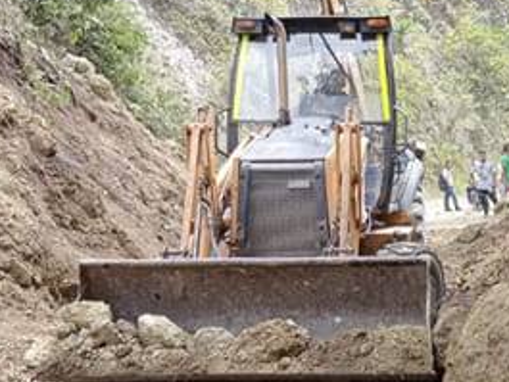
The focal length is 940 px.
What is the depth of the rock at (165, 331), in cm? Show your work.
Endpoints: (136, 328), (187, 334)
True size ≈ 28.1 cm
Size in the image = √((187 - 136)² + (334 - 328)²) = 51 px
Distance = focal length · true size / size in the image = 940 · 28.1 / 51 = 517.9 cm
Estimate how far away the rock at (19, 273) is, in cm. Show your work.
Endpoints: (10, 260), (31, 286)
True size ≈ 24.4 cm
Size in the image = √((31 - 10)² + (286 - 260)²) = 33 px
Distance = focal length · true size / size in the image = 940 · 24.4 / 33 = 695.0 cm
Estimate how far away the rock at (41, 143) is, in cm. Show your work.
Endpoints: (28, 135), (57, 153)
True size ≈ 30.9 cm
Size in the image = √((57 - 28)² + (153 - 135)²) = 34 px
Distance = focal length · true size / size in the image = 940 · 30.9 / 34 = 854.3 cm
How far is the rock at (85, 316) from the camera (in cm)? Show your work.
Endpoints: (58, 316), (112, 313)
True size ≈ 30.4 cm
Size in the image = √((112 - 58)² + (316 - 313)²) = 54 px
Distance = focal length · true size / size in the image = 940 · 30.4 / 54 = 529.2 cm
